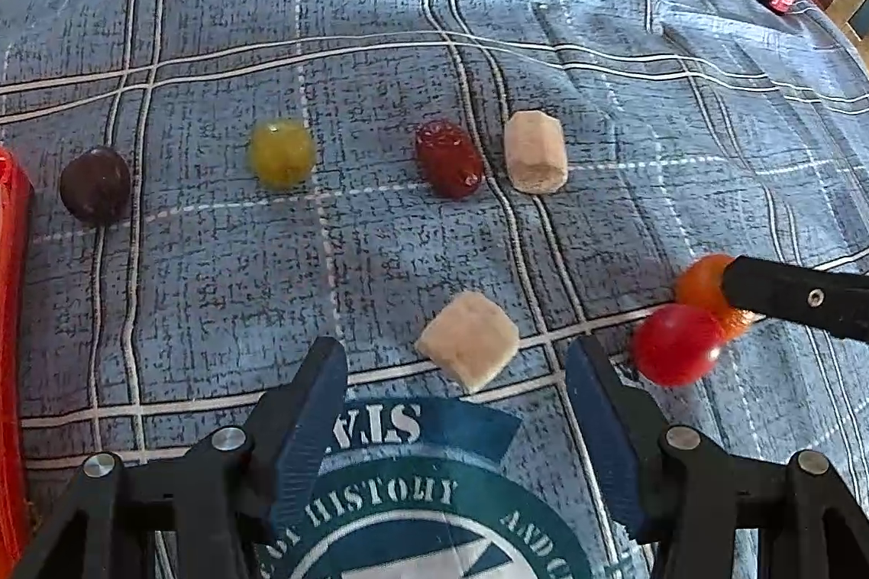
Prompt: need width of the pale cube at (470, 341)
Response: 0.026 meters.

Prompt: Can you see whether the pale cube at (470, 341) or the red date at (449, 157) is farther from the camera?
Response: The red date.

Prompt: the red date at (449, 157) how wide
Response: 0.022 meters.

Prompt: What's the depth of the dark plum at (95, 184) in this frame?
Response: 0.130 meters.

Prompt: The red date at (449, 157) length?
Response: 0.033 meters.

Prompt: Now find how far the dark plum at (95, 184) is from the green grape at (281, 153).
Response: 0.071 meters.

